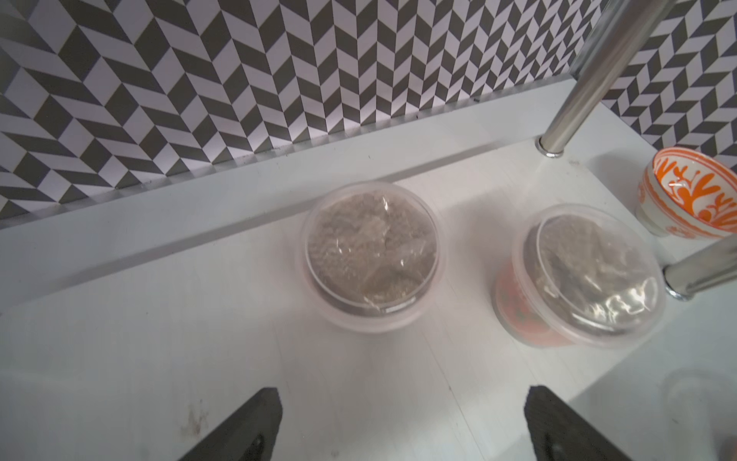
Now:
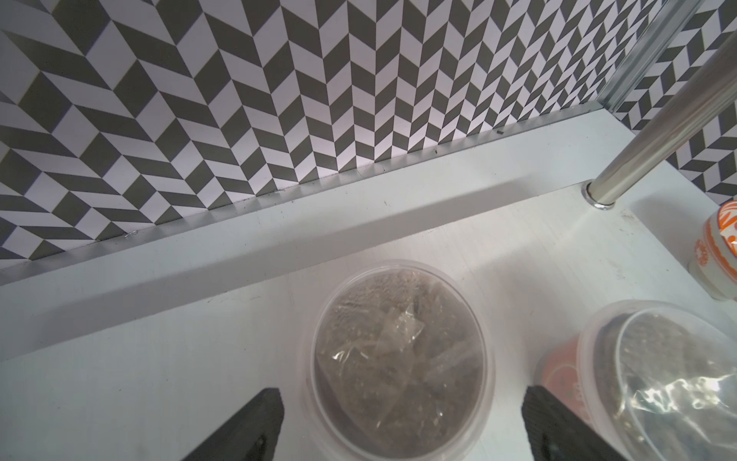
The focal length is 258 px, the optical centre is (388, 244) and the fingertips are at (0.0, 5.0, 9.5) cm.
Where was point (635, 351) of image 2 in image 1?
[553, 237]
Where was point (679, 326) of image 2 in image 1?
[590, 222]
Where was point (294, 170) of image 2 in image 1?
[288, 129]
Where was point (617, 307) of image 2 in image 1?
[544, 213]
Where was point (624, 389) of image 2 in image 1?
[543, 263]
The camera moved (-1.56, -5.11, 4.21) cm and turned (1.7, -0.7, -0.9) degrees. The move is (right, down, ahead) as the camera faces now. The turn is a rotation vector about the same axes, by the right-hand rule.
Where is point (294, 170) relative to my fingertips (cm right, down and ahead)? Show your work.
In image 1: (288, 129)
Lens distortion: small, but non-square pixels can throw off triangulation
Depth by eye ≈ 29.1 cm
Right of the camera ≈ -10.6 cm
Down from the camera ≈ -7.9 cm
From the fingertips = (right, down, depth) − fingertips = (-10.6, -7.9, 29.1) − (0.0, 5.0, 9.5) = (-10.6, -12.9, 19.6) cm
Would closing now pinch that exact spot? no
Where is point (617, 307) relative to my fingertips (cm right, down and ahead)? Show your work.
In image 1: (544, 213)
Lens distortion: small, but non-square pixels can throw off triangulation
Depth by eye ≈ 12.9 cm
Right of the camera ≈ 11.4 cm
Down from the camera ≈ 2.9 cm
From the fingertips = (right, down, depth) − fingertips = (11.4, 2.9, 12.9) − (0.0, 5.0, 9.5) = (11.4, -2.1, 3.4) cm
Would closing now pinch that exact spot? no
